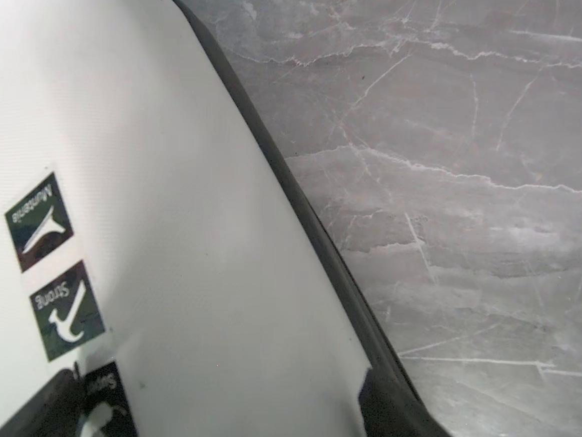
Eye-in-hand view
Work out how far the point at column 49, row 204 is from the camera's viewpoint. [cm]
~9.5 centimetres.
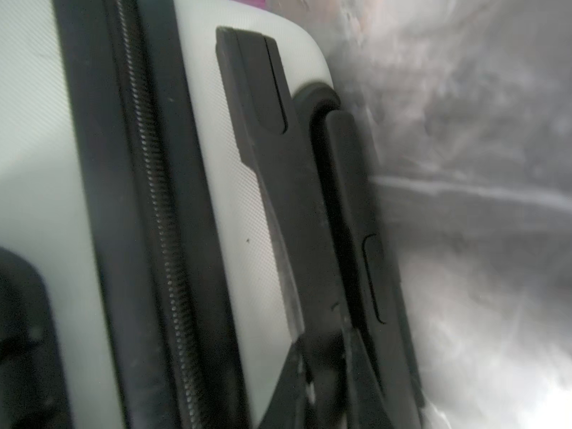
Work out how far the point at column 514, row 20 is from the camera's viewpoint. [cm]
~6.3 centimetres.
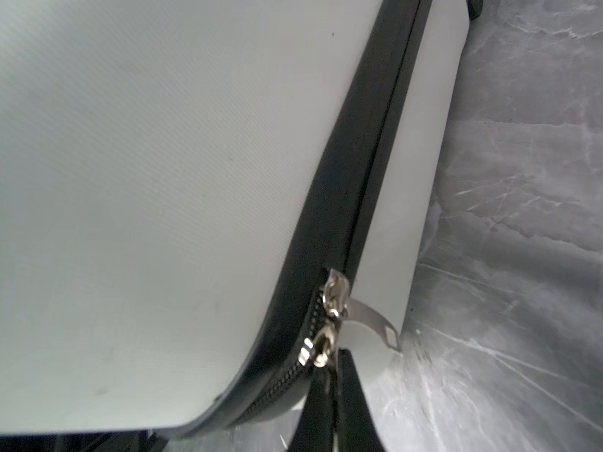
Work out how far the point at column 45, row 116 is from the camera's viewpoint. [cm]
~5.5 centimetres.
